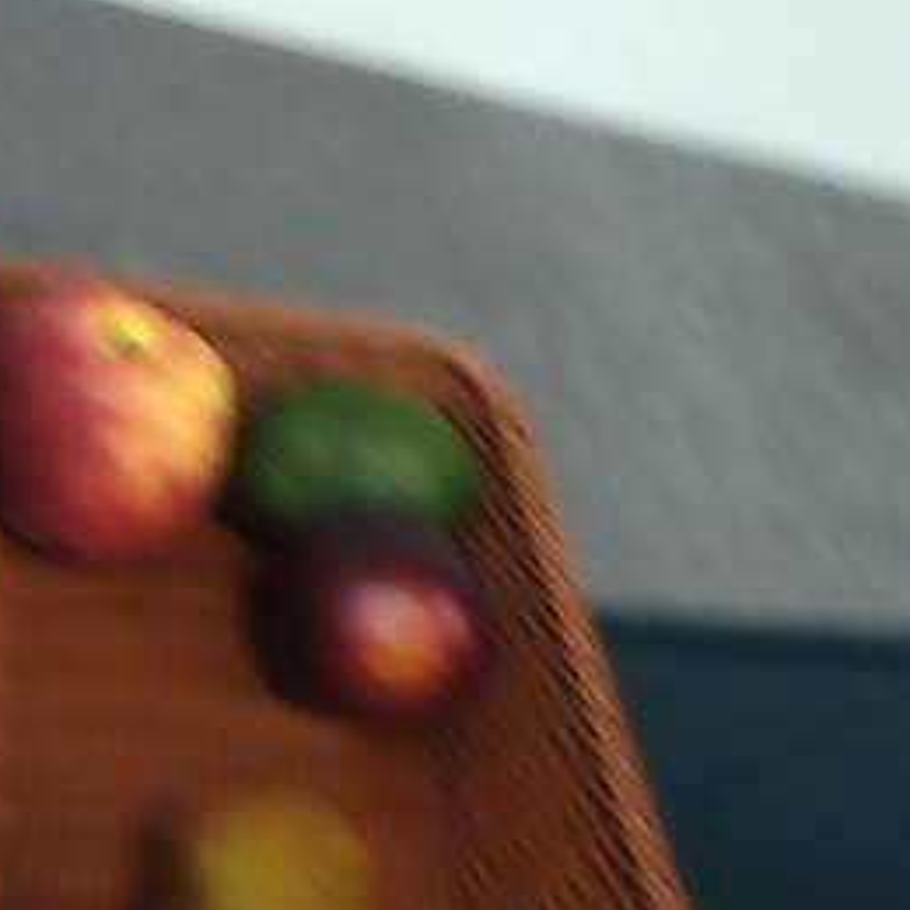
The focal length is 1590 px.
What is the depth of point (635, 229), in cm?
77.0
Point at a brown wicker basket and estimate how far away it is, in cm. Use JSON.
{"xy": [50, 701], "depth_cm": 43.6}
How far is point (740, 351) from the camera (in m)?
0.731
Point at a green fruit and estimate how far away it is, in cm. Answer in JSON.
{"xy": [337, 446], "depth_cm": 47.5}
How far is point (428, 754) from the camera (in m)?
0.478
